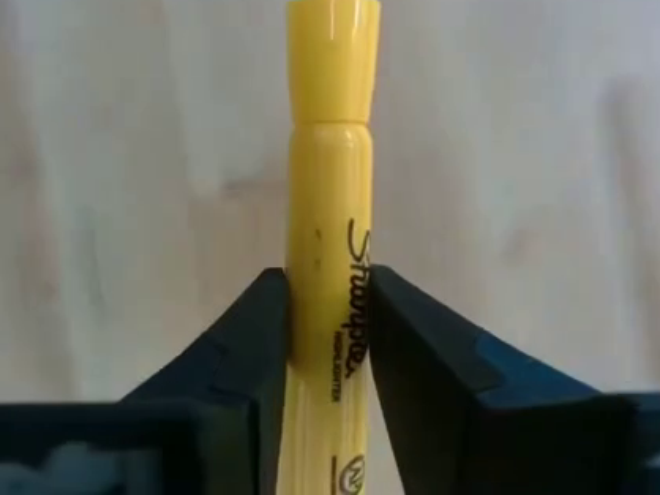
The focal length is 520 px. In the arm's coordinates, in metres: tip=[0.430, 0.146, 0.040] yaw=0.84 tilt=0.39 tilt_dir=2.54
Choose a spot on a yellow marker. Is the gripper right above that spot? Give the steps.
Yellow marker: at (327, 163)
Where the gripper would land: (335, 294)
Offset right in the picture ≈ -0.002 m
Offset up in the picture ≈ 0.025 m
Picture right, in the arm's axes = (cos(yaw), sin(yaw)) = (cos(0.84), sin(0.84)) = (0.667, 0.745)
Picture up, in the arm's axes = (-sin(yaw), cos(yaw)) = (-0.745, 0.667)
Move = offset right × picture right + offset up × picture up = -0.002 × (0.667, 0.745) + 0.025 × (-0.745, 0.667) = (-0.020, 0.015) m
Goal = tip + move = (0.430, 0.146) + (-0.020, 0.015) = (0.410, 0.161) m
Distance to move = √((-0.020)² + 0.015²) = 0.025 m
Lined up (within 0.02 m)? 0.025 ≥ 0.02, so no
